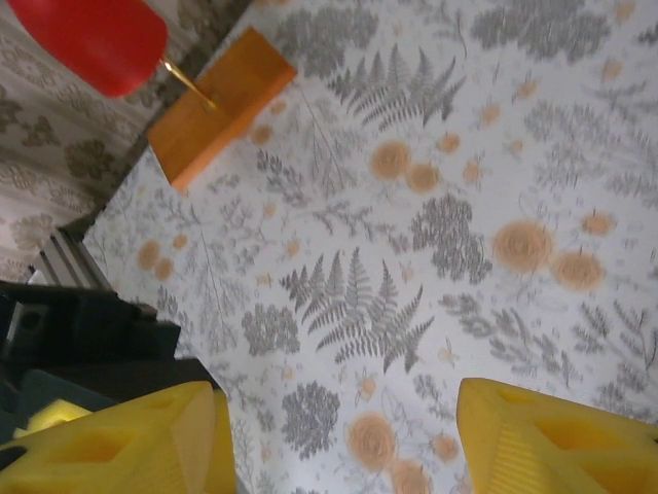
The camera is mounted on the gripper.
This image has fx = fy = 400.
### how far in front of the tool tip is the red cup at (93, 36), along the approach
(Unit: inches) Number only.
10.2

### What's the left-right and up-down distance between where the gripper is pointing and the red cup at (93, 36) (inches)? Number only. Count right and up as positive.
-6.8, +3.5

